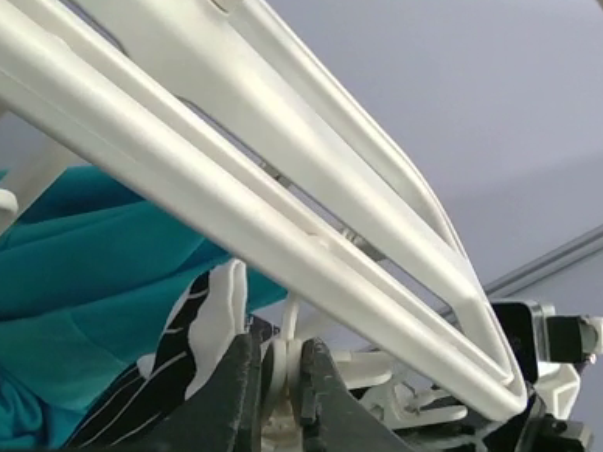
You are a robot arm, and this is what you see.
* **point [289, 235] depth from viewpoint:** 11.7 cm
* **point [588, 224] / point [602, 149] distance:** 15.9 cm
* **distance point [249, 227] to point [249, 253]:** 0.6 cm
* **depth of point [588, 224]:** 94.6 cm
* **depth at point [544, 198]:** 88.3 cm
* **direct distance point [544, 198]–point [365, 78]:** 36.4 cm
